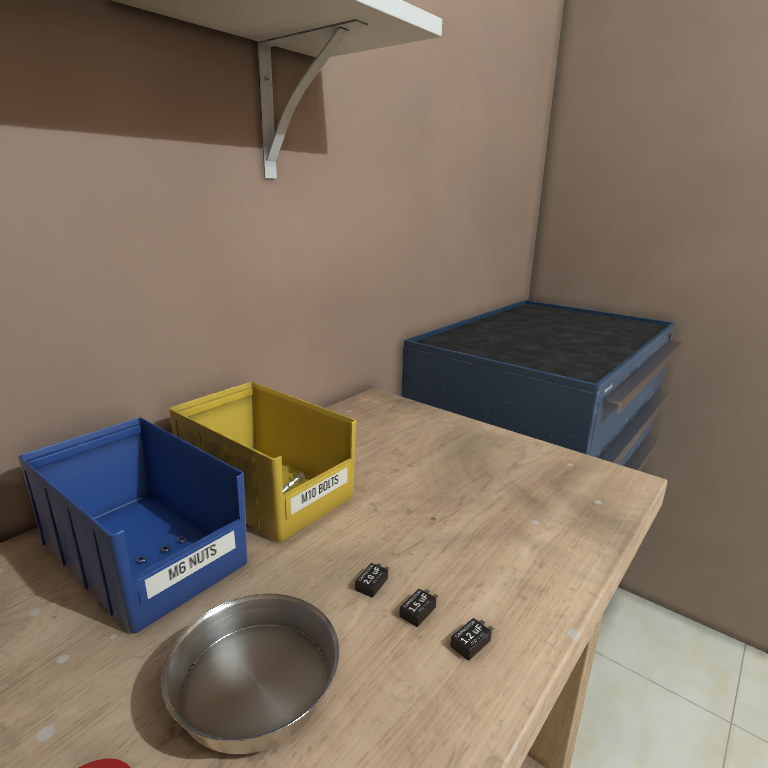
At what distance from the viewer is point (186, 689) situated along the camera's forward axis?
17.96 inches

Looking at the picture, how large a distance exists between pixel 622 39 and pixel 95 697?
1.79 meters

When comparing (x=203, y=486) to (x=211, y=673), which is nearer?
(x=211, y=673)

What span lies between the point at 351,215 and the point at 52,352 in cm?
58.0

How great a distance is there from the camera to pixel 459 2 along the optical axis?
3.657 ft

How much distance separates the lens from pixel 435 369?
120.7cm

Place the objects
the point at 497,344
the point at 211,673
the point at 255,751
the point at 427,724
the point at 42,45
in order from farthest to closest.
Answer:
the point at 497,344 → the point at 42,45 → the point at 211,673 → the point at 427,724 → the point at 255,751

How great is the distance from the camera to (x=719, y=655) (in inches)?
62.20

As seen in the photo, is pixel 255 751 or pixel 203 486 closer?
pixel 255 751

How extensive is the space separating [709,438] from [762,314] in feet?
1.25

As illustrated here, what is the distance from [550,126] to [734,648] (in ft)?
5.59

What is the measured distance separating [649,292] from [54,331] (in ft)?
4.93

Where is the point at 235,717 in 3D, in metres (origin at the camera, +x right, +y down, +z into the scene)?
(-0.124, 0.278, 0.433)

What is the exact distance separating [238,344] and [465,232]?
74.1 centimetres

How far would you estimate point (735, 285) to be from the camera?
1397 mm

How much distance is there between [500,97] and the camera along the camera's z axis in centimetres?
133.2

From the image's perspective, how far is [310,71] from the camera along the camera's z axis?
2.390 ft

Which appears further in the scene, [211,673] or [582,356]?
[582,356]

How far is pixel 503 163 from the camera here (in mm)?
1424

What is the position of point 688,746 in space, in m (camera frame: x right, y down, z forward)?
(0.773, 0.920, 1.317)

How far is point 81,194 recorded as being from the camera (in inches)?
25.08

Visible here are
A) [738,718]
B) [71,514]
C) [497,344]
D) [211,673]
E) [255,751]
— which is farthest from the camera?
[738,718]

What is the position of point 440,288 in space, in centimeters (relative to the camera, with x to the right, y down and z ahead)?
(14.4, -24.4, 132.4)
